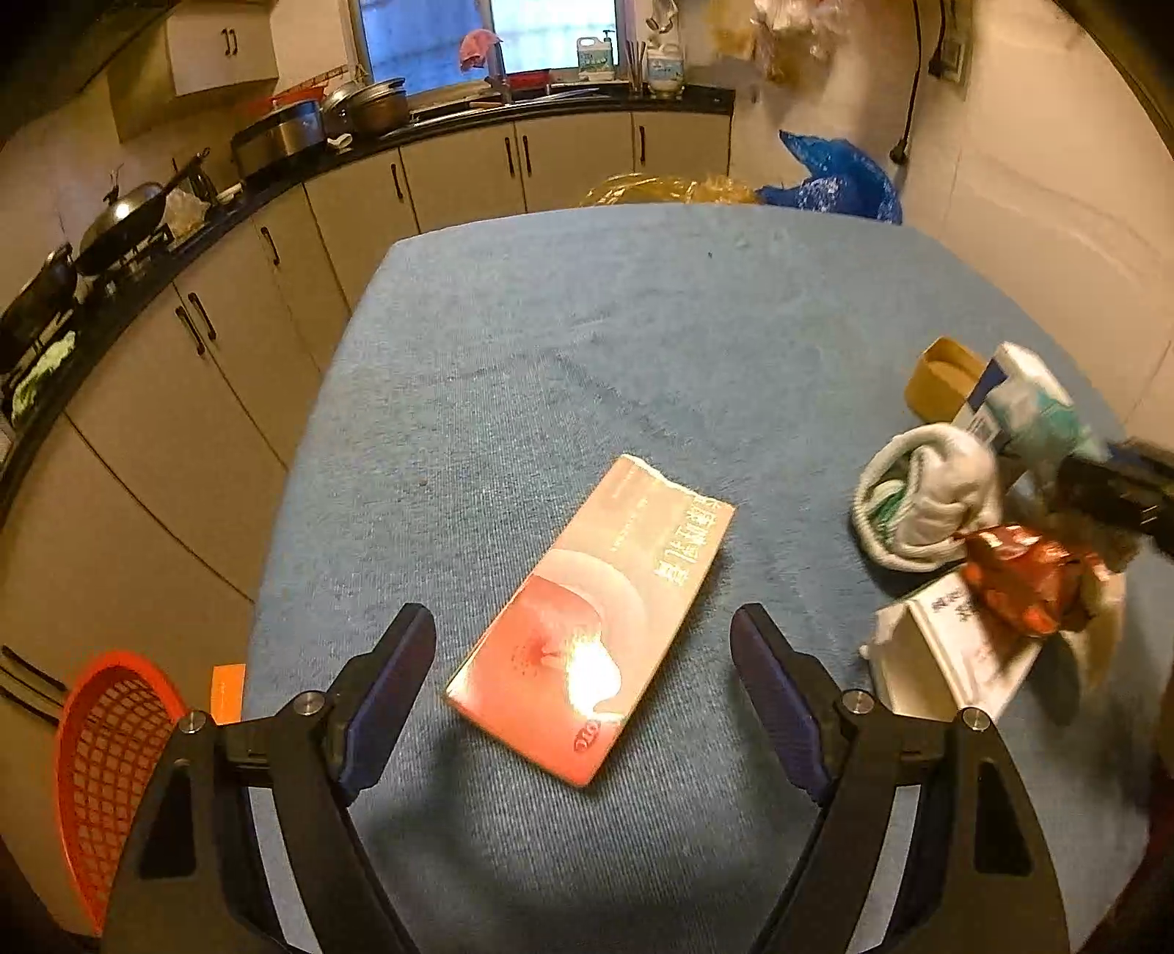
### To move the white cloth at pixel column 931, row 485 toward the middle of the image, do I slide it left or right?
left

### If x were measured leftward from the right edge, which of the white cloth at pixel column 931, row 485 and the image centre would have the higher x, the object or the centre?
the centre

